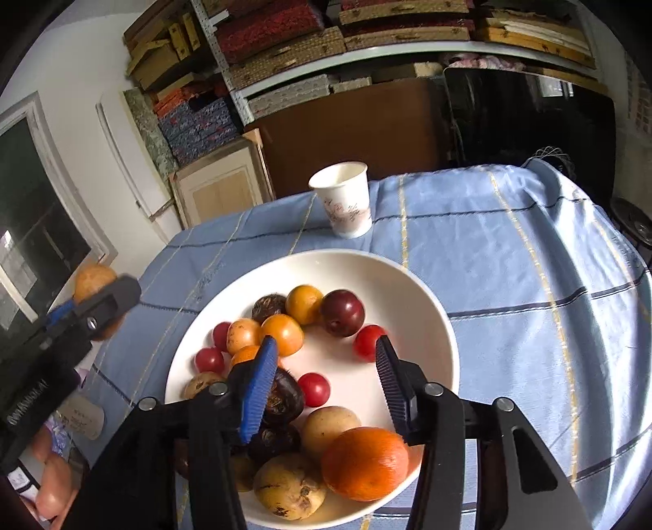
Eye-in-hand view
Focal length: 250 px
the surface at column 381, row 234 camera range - 12.5 in.
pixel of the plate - column 408, row 277
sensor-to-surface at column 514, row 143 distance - 28.2 in.
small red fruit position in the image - column 368, row 342
